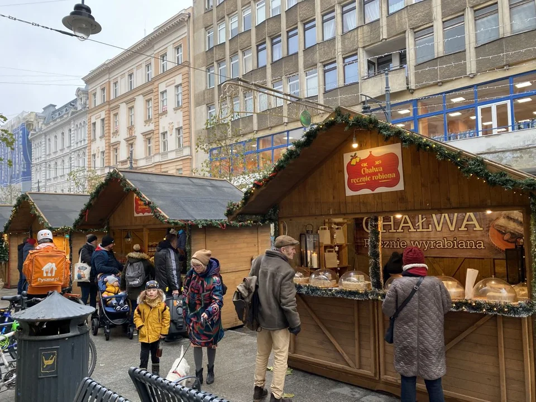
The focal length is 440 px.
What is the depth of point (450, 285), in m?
4.949
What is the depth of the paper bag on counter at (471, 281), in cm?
545.1
